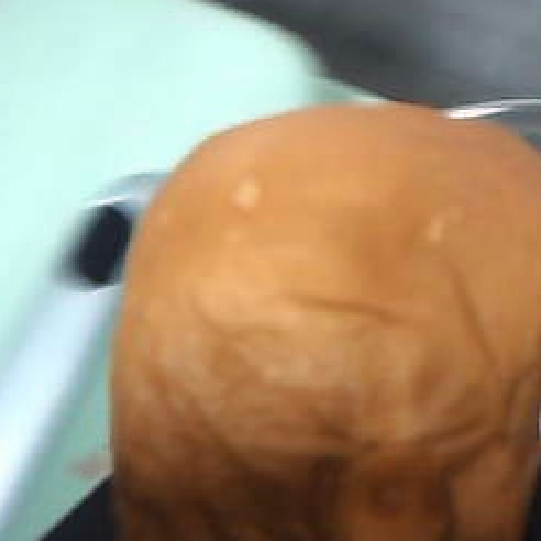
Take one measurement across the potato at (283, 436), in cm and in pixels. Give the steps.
True size ≈ 3.6 cm
Opposite edges: (111, 436), (537, 436)
Size in pixels = 537 − 111 = 426 px
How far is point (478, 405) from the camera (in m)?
0.076
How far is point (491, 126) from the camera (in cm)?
9.2
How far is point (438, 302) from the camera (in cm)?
7.5
